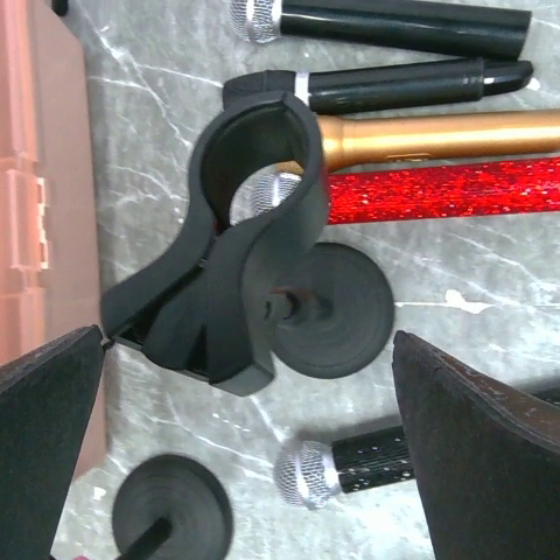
measured fingertip distance to the black glitter microphone seen at column 352, row 466: 0.257 m.
claw tip to the black clip seen at column 187, row 309 distance: 0.021 m.
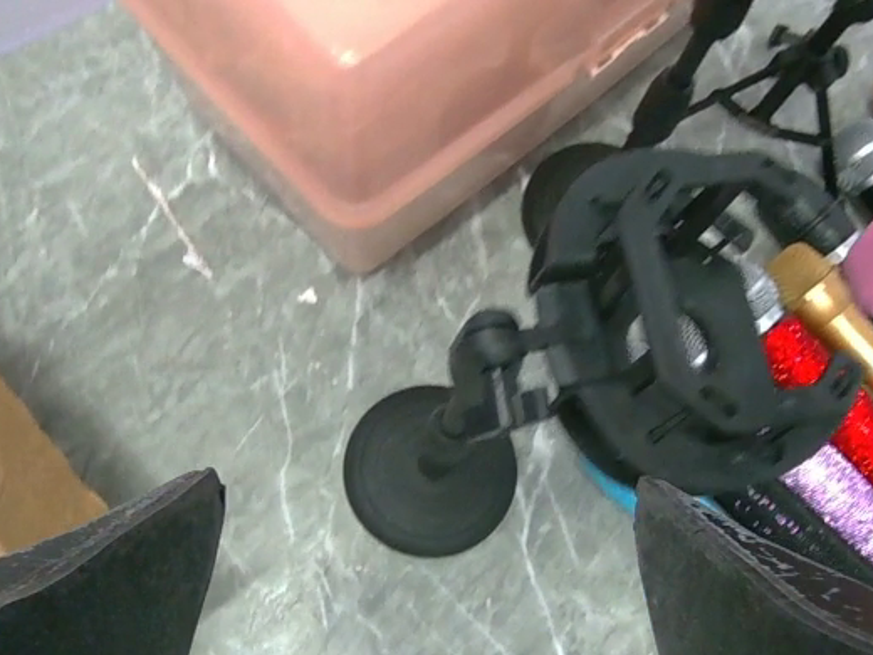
measured fingertip distance to the storage box seen at column 381, row 99: 0.242 m.
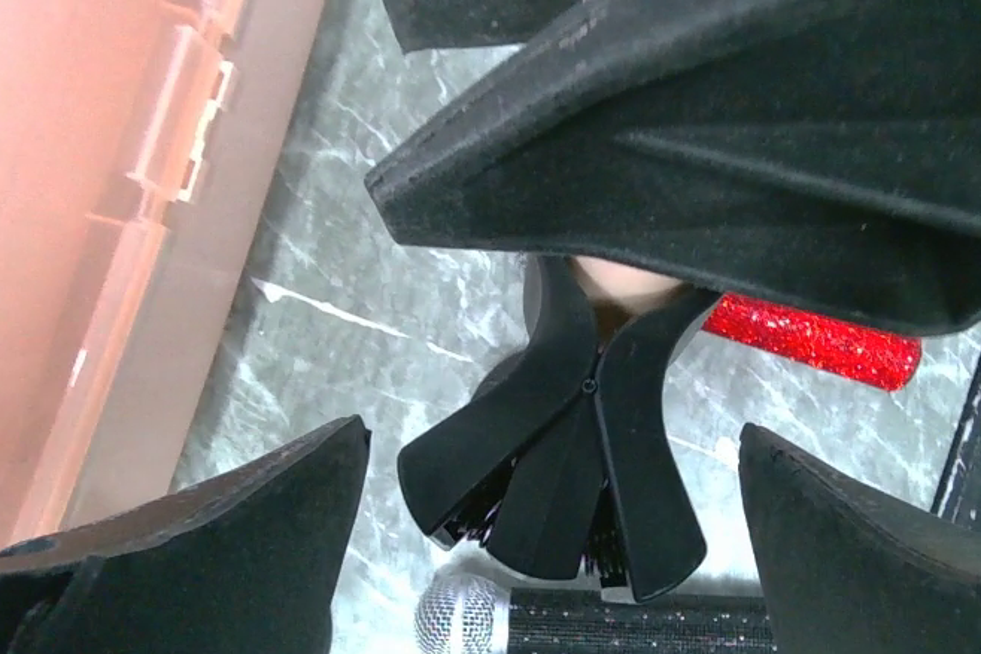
measured fingertip distance to the black glitter microphone seen at column 480, row 624: 0.218 m.
